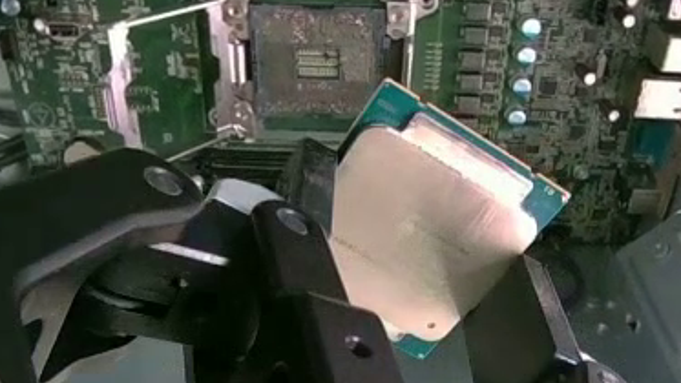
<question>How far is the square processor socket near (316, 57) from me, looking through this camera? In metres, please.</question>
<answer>0.323</answer>
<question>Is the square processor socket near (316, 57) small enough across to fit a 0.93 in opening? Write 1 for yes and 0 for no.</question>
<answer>0</answer>
